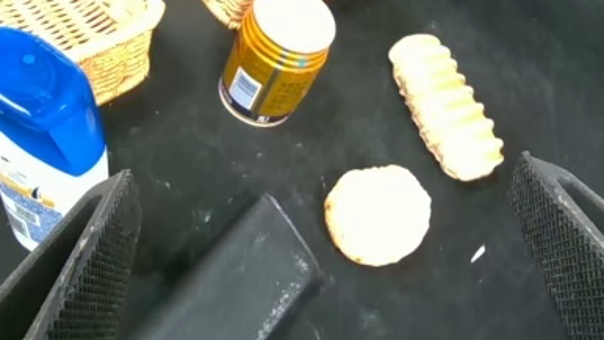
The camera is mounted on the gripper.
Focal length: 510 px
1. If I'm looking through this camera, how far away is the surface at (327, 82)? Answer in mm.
Roughly 455 millimetres.
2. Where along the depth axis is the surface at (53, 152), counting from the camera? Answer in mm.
188 millimetres.
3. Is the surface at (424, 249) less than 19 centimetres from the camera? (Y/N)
N
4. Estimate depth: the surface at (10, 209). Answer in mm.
Maybe 254 millimetres.
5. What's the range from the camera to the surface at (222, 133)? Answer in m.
0.389 metres or so.
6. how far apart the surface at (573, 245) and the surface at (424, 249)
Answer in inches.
approx 12.4 inches
